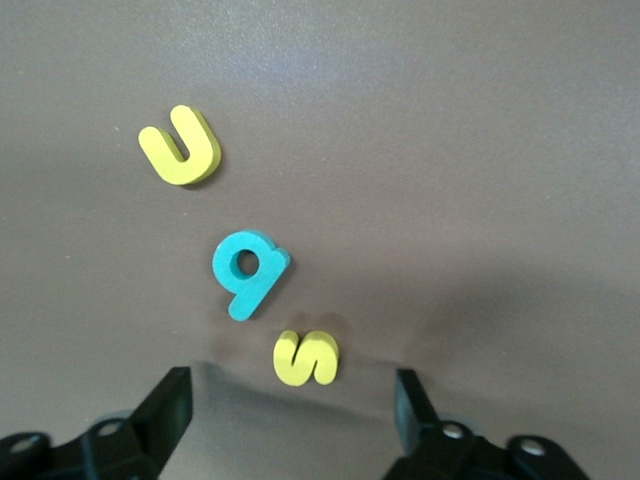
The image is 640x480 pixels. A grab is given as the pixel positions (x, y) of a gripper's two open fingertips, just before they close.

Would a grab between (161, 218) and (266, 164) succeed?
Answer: No

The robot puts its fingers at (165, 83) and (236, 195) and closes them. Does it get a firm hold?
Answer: Yes

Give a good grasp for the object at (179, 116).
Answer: [[138, 182], [238, 115]]

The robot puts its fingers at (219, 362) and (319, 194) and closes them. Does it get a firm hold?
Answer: Yes

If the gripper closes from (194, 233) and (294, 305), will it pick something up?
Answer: Yes

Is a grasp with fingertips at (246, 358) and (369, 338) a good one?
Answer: Yes

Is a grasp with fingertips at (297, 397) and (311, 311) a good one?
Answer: Yes

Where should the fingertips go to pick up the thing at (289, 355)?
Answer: [[263, 407], [360, 301]]

